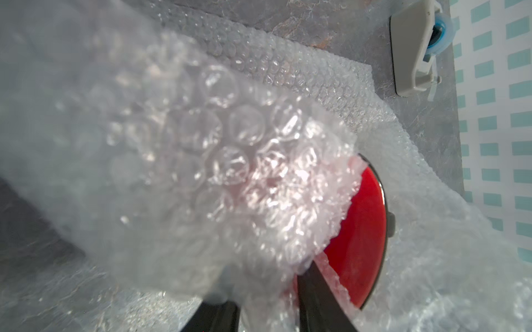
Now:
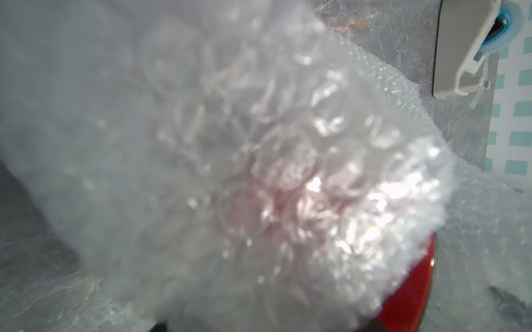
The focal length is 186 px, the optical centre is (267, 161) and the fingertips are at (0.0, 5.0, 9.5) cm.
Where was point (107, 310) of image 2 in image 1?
[135, 293]
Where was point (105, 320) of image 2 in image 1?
[134, 303]
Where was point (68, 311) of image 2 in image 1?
[105, 294]
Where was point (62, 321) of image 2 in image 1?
[101, 303]
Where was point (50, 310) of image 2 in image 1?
[91, 293]
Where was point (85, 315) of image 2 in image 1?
[118, 297]
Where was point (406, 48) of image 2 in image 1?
[365, 58]
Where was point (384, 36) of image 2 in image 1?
[344, 51]
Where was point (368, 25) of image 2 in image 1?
[328, 44]
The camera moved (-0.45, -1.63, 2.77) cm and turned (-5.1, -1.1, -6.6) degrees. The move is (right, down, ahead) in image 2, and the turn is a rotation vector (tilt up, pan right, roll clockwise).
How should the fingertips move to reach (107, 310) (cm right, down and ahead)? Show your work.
Match in image 1: (135, 293)
Lens distortion: small
With the camera's turn undone = (135, 293) rotated by (5.1, 1.1, 6.6) degrees = (135, 254)
Disparity in y = 254 - 310 = -56 px
Pixels from centre = 254 - 161 = 93 px
Depth = (focal length * move down - pixels from centre * move ahead) / disparity = (186 * (-1.63) - 93 * 2.77) / (-56) = (-303.18 - 257.61) / (-56) = -560.79 / (-56) = 10.0 cm
Right of the camera: about -8.6 cm
Down from the camera: about 7.5 cm
From the fingertips = (right, down, depth) - fingertips = (-8.6, 7.5, 10.0) - (0.0, 5.0, 9.5) = (-8.6, 2.5, 0.5) cm
Is that point where the fingertips would close? no
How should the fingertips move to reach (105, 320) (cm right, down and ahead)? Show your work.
Match in image 1: (134, 303)
Lens distortion: small
With the camera's turn undone = (134, 303) rotated by (5.1, 1.1, 6.6) degrees = (133, 262)
Disparity in y = 262 - 320 = -58 px
Pixels from centre = 262 - 161 = 101 px
Depth = (focal length * move down - pixels from centre * move ahead) / disparity = (186 * (-1.63) - 101 * 2.77) / (-58) = (-303.18 - 279.77) / (-58) = -582.95 / (-58) = 10.1 cm
Right of the camera: about -8.8 cm
Down from the camera: about 8.1 cm
From the fingertips = (right, down, depth) - fingertips = (-8.8, 8.1, 10.1) - (0.0, 5.0, 9.5) = (-8.8, 3.1, 0.6) cm
Is that point where the fingertips would close? no
